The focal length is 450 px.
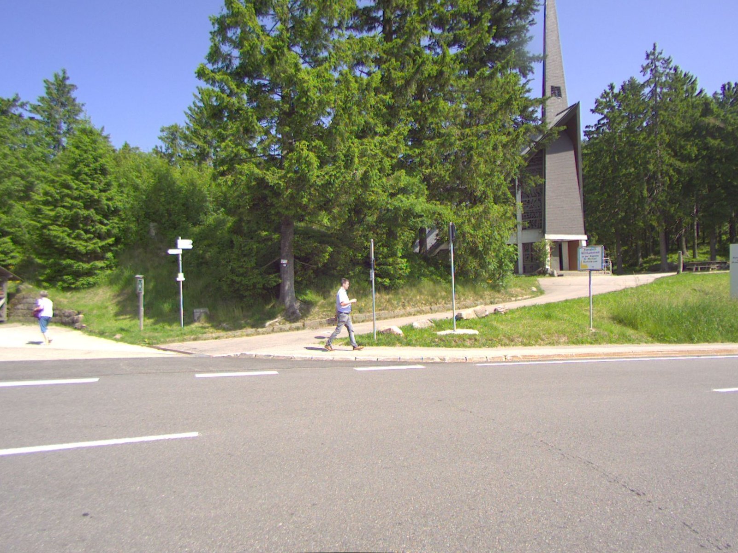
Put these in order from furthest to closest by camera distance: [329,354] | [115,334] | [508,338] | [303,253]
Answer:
[303,253]
[115,334]
[508,338]
[329,354]

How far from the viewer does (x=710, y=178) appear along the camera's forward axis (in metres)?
46.6

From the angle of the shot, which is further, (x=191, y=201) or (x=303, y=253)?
(x=191, y=201)

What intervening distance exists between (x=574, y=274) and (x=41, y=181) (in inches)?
1331

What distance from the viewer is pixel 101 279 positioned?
2178cm

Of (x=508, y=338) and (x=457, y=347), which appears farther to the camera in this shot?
(x=508, y=338)

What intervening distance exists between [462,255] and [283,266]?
868 cm

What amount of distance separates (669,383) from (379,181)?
12.0 metres

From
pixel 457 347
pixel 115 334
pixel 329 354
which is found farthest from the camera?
pixel 115 334

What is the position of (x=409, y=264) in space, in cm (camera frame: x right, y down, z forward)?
(194, -55, 2179)

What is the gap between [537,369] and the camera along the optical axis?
29.5 ft

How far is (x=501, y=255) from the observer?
22754 millimetres

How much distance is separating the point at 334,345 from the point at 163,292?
11.7m

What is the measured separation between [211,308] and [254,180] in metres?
5.47

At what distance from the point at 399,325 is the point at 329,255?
540 cm

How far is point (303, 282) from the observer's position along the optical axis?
19.1m

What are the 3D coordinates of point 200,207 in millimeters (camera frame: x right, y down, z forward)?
(-9590, -3785, 25532)

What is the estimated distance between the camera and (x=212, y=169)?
1485cm

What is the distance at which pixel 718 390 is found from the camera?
721 cm

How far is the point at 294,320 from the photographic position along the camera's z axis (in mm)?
16696

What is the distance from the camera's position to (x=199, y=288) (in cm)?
1989

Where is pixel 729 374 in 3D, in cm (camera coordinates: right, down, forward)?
(672, 176, 875)

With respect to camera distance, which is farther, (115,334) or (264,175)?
(115,334)
